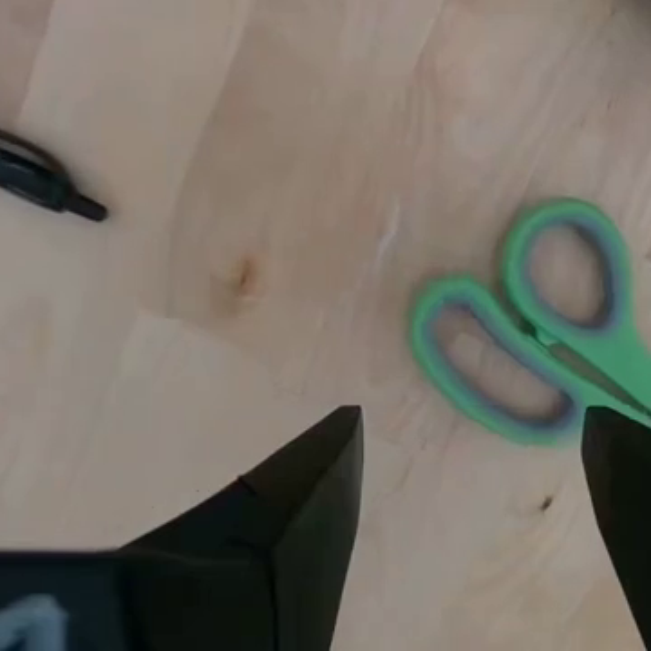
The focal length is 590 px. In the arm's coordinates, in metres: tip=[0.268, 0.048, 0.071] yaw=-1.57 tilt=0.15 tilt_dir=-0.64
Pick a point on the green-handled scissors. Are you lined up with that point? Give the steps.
Green-handled scissors: pixel (530, 344)
Going straight down, the gripper lands at: (425, 331)
Error right in the picture ≈ 0.033 m
Error up in the picture ≈ -0.003 m
Picture right, in the arm's axes = (cos(yaw), sin(yaw)) = (cos(-1.57), sin(-1.57)) = (0.001, -1.000)
Picture up, in the arm's axes = (-sin(yaw), cos(yaw)) = (1.000, 0.001)
Move = error right × picture right + error up × picture up = 0.033 × (0.001, -1.000) + (-0.003) × (1.000, 0.001) = (-0.003, -0.033) m
Target = tip + move = (0.268, 0.048) + (-0.003, -0.033) = (0.265, 0.015) m
Length of the move = √((-0.003)² + (-0.033)²) = 0.033 m
Lined up (within 0.02 m)? 0.033 ≥ 0.02, so no
